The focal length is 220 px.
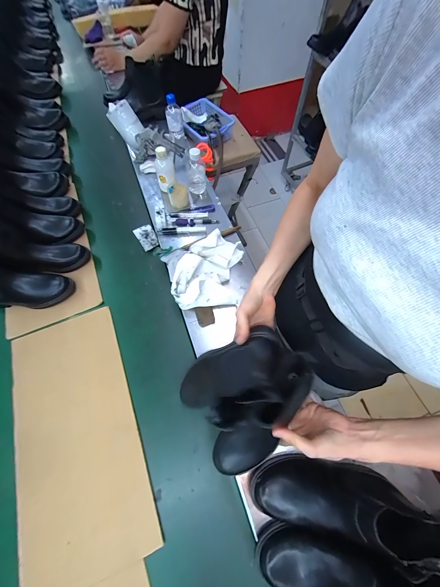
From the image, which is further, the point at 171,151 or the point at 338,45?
the point at 338,45

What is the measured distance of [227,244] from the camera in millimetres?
669

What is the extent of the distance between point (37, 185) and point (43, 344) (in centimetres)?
55.7

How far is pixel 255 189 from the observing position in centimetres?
187.9

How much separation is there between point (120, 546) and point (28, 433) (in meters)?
0.29

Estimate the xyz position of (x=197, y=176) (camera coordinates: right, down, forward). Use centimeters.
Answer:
(-7.5, -39.2, 75.0)

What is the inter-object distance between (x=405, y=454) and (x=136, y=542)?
495mm

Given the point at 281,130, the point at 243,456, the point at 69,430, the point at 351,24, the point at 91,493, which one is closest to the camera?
the point at 243,456

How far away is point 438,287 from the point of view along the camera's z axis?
0.561 ft

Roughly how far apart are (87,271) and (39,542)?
59.4 cm

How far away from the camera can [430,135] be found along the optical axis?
6.01 inches

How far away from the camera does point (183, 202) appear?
722 mm

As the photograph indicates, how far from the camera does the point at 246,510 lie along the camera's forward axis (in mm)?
427

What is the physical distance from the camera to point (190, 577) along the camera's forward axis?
40.4cm

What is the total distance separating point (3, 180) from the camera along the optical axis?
2.219ft

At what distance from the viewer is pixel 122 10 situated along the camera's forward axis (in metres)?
1.41

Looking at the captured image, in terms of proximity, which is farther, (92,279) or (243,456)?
(92,279)

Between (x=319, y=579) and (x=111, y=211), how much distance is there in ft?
3.40

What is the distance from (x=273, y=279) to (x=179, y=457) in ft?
1.39

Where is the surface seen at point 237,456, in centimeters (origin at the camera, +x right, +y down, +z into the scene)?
(2.9, 27.8, 38.2)

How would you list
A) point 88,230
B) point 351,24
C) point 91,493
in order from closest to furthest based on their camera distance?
1. point 91,493
2. point 88,230
3. point 351,24

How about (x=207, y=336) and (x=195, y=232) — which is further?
(x=195, y=232)

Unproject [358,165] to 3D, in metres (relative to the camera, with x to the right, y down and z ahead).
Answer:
(0.131, -0.121, 0.212)
